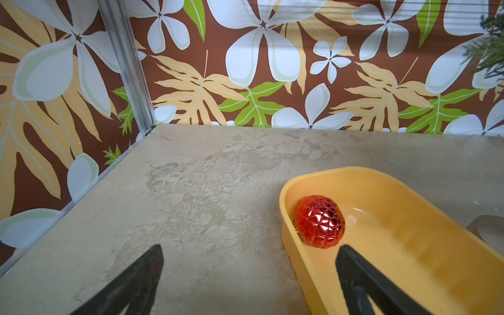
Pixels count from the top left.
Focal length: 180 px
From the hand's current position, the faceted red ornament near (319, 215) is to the right.
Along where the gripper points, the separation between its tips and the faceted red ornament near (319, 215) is 83 mm.
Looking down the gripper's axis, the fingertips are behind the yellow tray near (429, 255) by 65 mm.
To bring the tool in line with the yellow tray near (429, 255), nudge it right.
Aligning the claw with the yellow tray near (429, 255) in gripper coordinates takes 198 mm right and 92 mm down.
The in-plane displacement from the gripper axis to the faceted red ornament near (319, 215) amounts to 75 mm right and 55 mm down.
